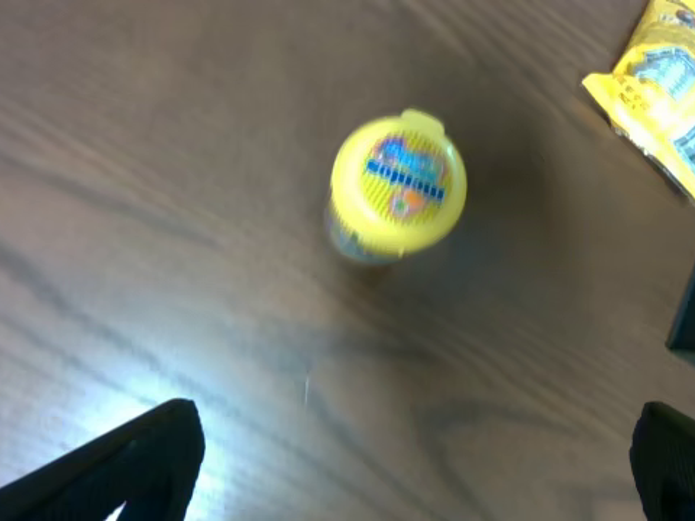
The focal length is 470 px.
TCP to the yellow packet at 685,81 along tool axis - 233 mm.
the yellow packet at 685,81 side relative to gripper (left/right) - Right.
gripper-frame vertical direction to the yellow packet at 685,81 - Up.
